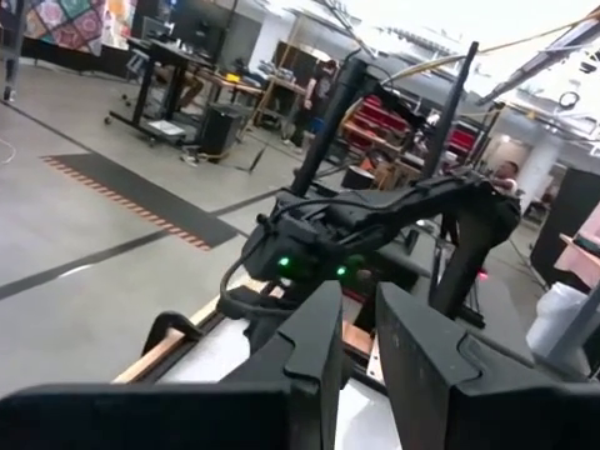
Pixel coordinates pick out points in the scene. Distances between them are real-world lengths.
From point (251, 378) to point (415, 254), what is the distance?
106.6 cm

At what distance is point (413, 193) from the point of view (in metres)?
0.514

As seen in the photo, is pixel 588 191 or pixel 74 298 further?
pixel 588 191

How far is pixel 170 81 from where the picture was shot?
438.7 cm

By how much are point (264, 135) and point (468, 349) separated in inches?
237.29

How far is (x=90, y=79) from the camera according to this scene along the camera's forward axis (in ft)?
17.975

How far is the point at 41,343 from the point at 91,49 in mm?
4866

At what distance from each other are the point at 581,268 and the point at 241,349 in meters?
4.762

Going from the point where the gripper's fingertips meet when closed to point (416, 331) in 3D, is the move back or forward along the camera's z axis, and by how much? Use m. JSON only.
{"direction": "back", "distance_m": 0.033}

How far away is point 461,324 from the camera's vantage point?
98.1 cm

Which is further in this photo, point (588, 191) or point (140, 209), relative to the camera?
point (588, 191)

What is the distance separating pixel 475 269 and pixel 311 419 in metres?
0.637

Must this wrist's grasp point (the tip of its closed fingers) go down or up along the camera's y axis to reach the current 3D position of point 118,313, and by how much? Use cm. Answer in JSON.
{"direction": "down", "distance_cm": 38.4}

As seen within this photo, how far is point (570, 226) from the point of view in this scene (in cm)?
470.8

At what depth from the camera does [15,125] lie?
3.324 metres

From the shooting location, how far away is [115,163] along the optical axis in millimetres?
3430

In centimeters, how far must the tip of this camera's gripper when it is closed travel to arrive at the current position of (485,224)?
53.1

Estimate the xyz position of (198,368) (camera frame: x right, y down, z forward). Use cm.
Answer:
(-15.3, 21.6, 61.8)

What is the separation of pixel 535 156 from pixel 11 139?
17.867ft

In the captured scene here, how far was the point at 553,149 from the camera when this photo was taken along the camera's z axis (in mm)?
4852

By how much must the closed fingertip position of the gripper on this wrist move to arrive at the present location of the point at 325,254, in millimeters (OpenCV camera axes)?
(13, 13, 351)

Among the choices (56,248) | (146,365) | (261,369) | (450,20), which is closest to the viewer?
(261,369)

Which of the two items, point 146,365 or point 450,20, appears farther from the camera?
point 450,20

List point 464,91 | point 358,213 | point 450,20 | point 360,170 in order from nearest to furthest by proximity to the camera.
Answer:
1. point 358,213
2. point 464,91
3. point 360,170
4. point 450,20

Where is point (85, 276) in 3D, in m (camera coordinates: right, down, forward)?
(-1.049, 0.255, 2.039)

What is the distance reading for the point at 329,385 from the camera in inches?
2.59

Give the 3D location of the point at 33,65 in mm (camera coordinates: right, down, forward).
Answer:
(-3195, -1913, 5028)
